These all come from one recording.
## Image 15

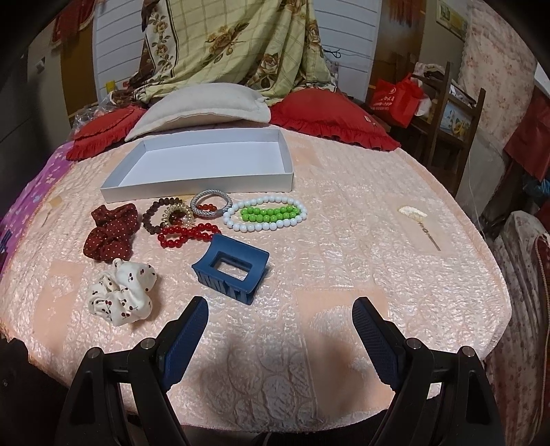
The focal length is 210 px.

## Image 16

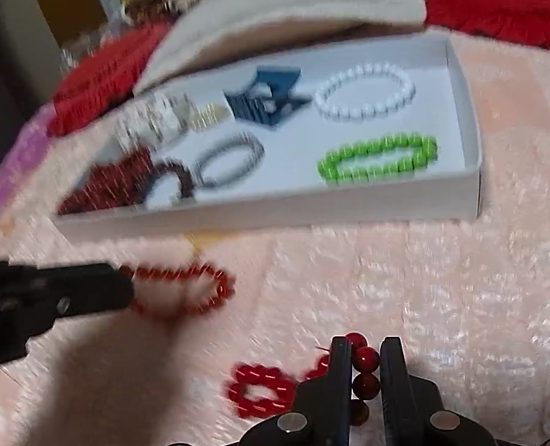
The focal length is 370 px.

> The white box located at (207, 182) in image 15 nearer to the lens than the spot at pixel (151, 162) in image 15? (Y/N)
Y
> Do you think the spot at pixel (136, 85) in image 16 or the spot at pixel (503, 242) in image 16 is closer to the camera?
the spot at pixel (503, 242) in image 16
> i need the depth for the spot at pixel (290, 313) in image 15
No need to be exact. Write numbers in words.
nineteen centimetres
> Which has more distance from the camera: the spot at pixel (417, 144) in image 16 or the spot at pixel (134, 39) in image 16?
the spot at pixel (134, 39) in image 16
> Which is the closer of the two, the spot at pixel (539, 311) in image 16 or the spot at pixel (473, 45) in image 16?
the spot at pixel (539, 311) in image 16
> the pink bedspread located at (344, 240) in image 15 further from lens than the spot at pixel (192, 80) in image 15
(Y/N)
N
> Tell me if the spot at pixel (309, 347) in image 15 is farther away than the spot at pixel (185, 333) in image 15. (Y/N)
Y
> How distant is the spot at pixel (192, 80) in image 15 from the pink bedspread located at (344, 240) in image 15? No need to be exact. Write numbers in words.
one hundred five centimetres
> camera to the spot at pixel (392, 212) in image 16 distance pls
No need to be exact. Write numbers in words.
nineteen centimetres
